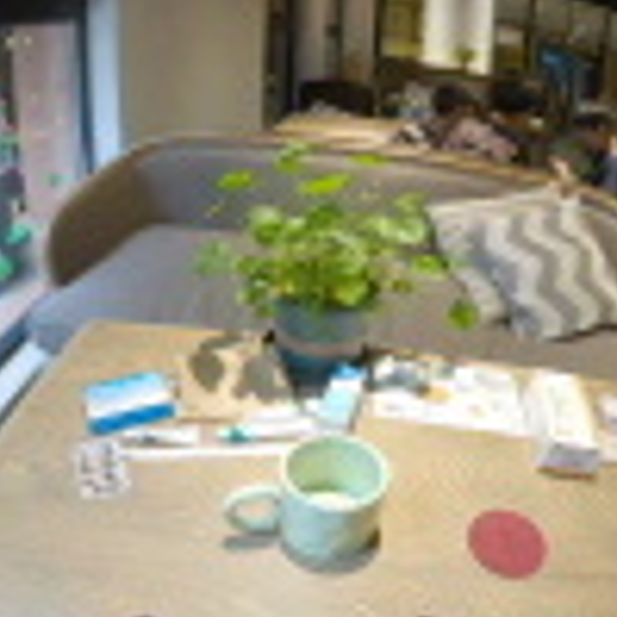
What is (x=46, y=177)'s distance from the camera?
1645mm

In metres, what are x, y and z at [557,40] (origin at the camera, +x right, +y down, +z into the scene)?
(2.794, -3.224, 5.162)

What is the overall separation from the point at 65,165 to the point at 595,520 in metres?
1.855

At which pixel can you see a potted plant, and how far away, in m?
(327, 271), 0.654 m

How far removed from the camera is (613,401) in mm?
724

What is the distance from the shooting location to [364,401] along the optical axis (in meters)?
0.713

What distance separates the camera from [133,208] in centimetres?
167.0

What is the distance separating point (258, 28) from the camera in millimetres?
3295

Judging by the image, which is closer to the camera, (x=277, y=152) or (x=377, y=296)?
(x=377, y=296)

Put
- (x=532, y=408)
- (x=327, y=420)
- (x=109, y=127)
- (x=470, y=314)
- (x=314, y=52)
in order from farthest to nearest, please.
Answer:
(x=314, y=52), (x=109, y=127), (x=470, y=314), (x=532, y=408), (x=327, y=420)

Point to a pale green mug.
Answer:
(333, 501)

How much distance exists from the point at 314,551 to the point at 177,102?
224.9 cm

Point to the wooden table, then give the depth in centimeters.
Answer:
(59,570), 44.0 centimeters

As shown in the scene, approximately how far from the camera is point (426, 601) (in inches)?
17.45

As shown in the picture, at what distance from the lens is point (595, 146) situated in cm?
250.1

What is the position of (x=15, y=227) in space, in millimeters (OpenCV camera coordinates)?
(-894, -291, 1509)

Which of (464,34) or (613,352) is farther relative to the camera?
(464,34)

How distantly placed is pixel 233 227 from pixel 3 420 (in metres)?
0.936

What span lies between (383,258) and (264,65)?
367.5cm

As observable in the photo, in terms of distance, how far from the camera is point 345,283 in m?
0.646

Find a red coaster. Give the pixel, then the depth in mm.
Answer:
(507, 539), 513 mm
